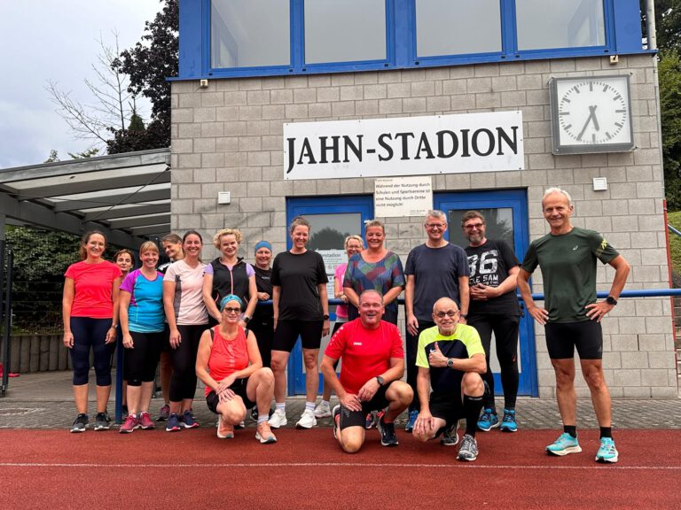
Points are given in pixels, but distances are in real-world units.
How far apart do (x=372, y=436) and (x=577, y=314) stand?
6.46 feet

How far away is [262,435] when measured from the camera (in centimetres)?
487

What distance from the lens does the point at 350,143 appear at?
25.7 feet

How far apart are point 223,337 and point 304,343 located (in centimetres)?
79

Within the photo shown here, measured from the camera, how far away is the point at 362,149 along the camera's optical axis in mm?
7797

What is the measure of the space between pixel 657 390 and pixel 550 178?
113 inches

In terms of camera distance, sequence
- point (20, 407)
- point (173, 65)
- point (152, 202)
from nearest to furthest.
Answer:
1. point (20, 407)
2. point (152, 202)
3. point (173, 65)

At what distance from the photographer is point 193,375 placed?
5559 mm

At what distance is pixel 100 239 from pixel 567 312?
13.9 feet

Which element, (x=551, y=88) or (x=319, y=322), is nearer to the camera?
(x=319, y=322)

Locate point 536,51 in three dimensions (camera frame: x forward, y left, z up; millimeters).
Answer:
(7727, -2536, 2627)

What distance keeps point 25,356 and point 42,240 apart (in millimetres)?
5638

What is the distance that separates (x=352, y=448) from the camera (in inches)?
175

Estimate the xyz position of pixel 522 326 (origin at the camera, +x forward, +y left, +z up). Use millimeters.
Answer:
(7488, -2280, -893)

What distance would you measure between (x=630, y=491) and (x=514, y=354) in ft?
5.94

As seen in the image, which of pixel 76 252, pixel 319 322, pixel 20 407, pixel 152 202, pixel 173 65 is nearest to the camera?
pixel 319 322

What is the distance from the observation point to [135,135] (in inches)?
827

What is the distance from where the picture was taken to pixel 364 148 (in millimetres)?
7793

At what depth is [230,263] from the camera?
5688mm

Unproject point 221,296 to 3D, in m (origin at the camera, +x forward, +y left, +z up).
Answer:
(5.55, 1.11, -0.38)

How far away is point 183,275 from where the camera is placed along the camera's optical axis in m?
5.61

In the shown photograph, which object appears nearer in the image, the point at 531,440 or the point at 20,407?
the point at 531,440
